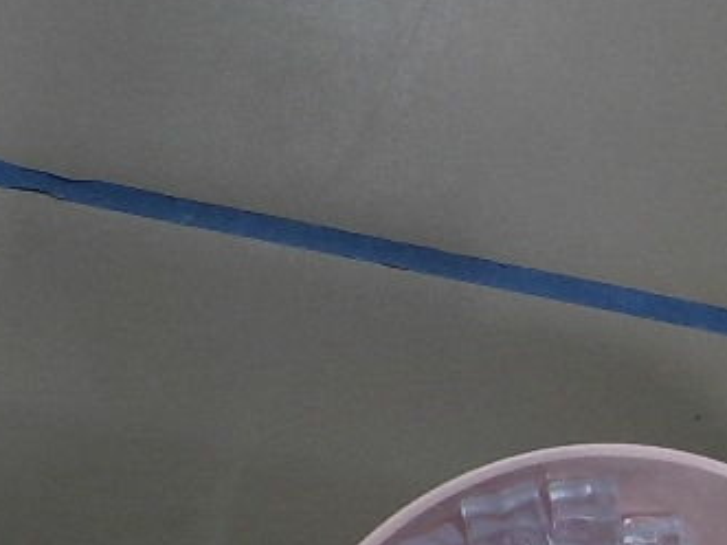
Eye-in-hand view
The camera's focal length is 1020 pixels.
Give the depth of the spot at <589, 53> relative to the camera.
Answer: Roughly 40.5 cm
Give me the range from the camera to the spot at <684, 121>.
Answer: Roughly 40.6 cm
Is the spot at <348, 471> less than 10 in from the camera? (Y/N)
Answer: N
